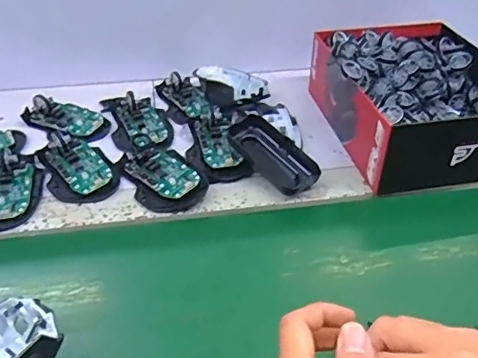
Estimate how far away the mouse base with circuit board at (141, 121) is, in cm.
63.4
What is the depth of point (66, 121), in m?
0.62
